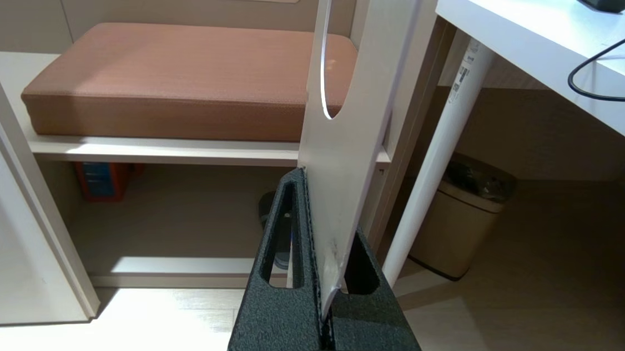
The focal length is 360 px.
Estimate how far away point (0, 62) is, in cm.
96.0
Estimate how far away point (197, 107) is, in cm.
67.7
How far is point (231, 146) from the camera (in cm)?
71.3
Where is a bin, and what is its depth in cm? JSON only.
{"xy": [477, 187], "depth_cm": 85.9}
